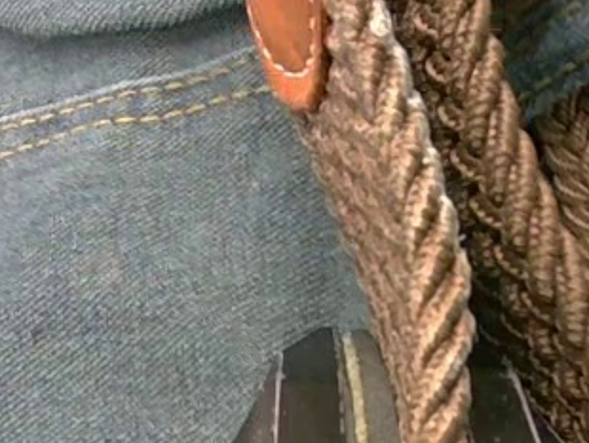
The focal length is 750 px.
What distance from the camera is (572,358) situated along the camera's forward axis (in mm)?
72

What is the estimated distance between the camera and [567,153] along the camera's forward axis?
89 mm

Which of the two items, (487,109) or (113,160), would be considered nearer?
(487,109)

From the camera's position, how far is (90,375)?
12.0 centimetres

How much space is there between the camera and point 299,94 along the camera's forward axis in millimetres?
83

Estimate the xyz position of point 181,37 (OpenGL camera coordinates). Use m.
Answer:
(-0.019, 0.031, -0.134)

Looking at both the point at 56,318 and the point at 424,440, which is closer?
the point at 424,440

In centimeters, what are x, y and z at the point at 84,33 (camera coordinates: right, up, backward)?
(-3.8, 3.3, -14.1)

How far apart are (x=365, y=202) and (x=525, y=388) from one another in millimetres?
26

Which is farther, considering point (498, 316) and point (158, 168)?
point (158, 168)

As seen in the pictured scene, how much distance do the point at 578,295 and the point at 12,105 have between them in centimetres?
11.5

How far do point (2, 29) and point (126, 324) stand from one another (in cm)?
6.8

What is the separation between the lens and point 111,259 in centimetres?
12.5

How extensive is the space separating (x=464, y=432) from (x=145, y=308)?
0.227 ft

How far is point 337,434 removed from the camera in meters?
0.065

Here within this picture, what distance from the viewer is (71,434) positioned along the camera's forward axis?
11.7 centimetres

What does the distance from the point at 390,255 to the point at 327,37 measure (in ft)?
0.074

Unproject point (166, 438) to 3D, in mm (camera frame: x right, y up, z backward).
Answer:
(-19, -32, -111)

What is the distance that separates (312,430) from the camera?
6.6 centimetres

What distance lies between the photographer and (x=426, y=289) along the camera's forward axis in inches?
2.50
